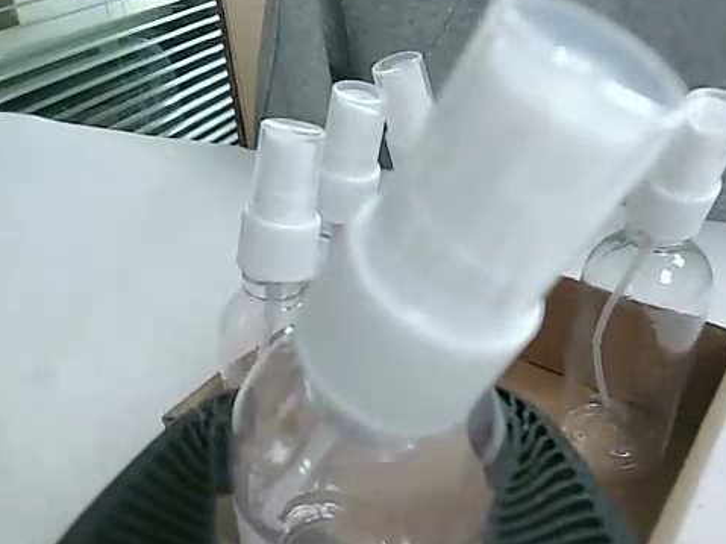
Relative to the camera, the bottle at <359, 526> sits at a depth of 0.11 meters.
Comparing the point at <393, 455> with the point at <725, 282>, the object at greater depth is the point at <725, 282>.
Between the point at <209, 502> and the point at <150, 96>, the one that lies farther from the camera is the point at <150, 96>.
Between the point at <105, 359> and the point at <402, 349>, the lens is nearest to the point at <402, 349>.
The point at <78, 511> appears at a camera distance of 0.27 meters.
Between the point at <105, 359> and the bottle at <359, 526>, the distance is 0.27 meters.
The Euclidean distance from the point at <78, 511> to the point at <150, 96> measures 0.90 meters.
